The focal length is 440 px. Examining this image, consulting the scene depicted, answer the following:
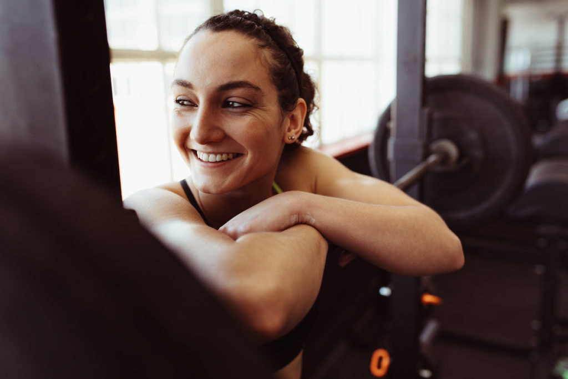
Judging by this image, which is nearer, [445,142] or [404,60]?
[404,60]

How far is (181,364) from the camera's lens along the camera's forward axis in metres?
0.22

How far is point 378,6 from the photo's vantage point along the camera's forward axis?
3039mm

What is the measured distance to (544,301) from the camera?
217 centimetres

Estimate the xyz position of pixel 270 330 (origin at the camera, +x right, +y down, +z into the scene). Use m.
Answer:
(-0.01, 0.14, 0.44)

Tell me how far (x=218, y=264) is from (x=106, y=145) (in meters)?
0.18

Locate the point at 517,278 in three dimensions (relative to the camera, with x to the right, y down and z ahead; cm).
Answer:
(173, 66, 325)

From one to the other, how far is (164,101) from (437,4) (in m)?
3.80

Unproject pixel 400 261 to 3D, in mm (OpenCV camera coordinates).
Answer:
(195, 121, 733)

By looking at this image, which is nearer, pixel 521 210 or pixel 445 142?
pixel 445 142

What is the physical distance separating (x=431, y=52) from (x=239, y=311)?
174 inches

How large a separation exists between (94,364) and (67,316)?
0.09ft

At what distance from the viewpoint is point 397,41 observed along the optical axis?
49.0 inches

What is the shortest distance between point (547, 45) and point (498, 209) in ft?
25.5

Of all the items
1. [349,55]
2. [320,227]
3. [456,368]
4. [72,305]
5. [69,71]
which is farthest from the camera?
[349,55]

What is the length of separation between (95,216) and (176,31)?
1.36 m

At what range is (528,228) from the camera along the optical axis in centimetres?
395

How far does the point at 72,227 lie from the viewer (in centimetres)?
22

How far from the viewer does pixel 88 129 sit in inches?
12.8

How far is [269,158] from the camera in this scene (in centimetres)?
75

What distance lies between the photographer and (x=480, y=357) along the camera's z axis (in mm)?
2334

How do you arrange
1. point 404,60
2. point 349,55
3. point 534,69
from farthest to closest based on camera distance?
1. point 534,69
2. point 349,55
3. point 404,60
